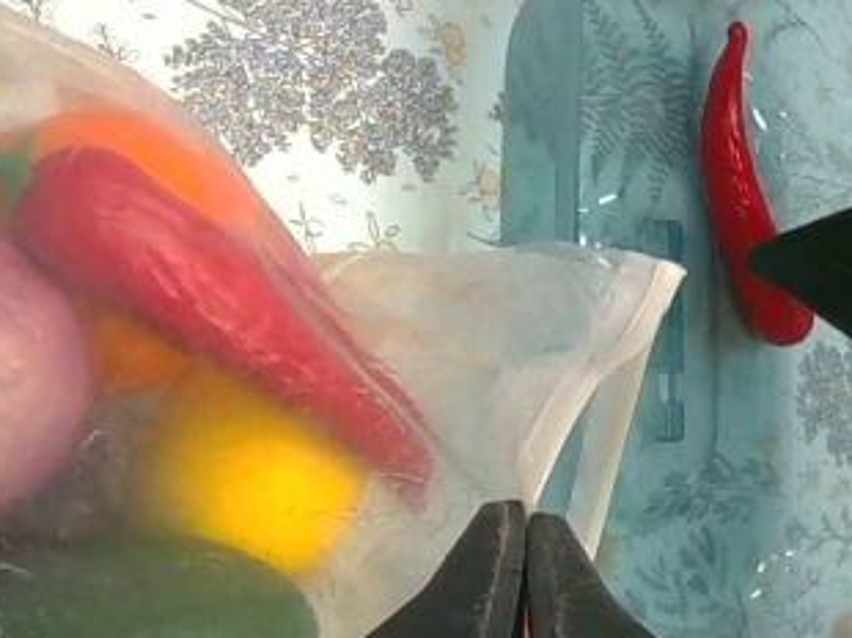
the yellow lemon at pixel 245,477 grasp width	37 millimeters
est. length of the yellow lemon at pixel 245,477	58 millimeters
the green fruit at pixel 105,622 depth (from camera)	241 millimeters
the red chili at pixel 105,229 depth from viewpoint	249 millimeters
the yellow lemon at pixel 245,477 depth (from camera)	276 millimeters
3D dist the red chili at pixel 105,229 to the green fruit at pixel 105,622	90 millimeters
